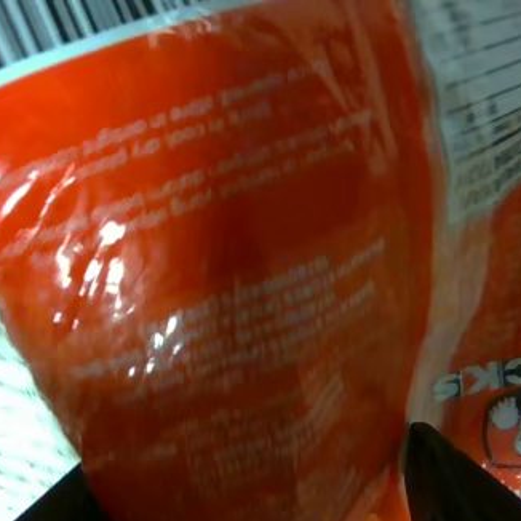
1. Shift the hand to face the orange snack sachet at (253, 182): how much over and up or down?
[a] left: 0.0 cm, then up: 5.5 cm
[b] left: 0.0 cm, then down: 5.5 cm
a
